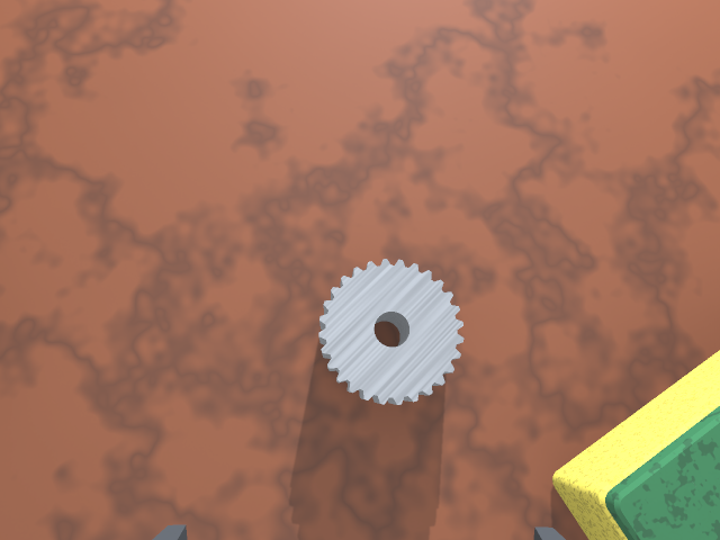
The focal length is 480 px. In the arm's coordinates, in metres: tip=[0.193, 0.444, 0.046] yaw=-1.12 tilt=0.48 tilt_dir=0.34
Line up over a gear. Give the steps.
Gear: at (412, 320)
Going straight down, the gripper lands at: (351, 491)
Gap right in the picture: about 0.018 m
Gap up in the picture: about 0.053 m
Picture right, in the arm's axes = (cos(yaw), sin(yaw)) = (cos(-1.12), sin(-1.12)) = (0.436, -0.900)
Picture up, in the arm's axes = (-sin(yaw), cos(yaw)) = (0.900, 0.436)
Move = gap right * picture right + gap up * picture up = 0.018 * (0.436, -0.900) + 0.053 * (0.900, 0.436) = (0.056, 0.007) m
Goal = tip + move = (0.193, 0.444) + (0.056, 0.007) = (0.249, 0.451) m
Length of the move = sqrt(0.056^2 + 0.007^2) = 0.056 m
Already lined up (within 0.02 m)? 0.056 >= 0.02, so no
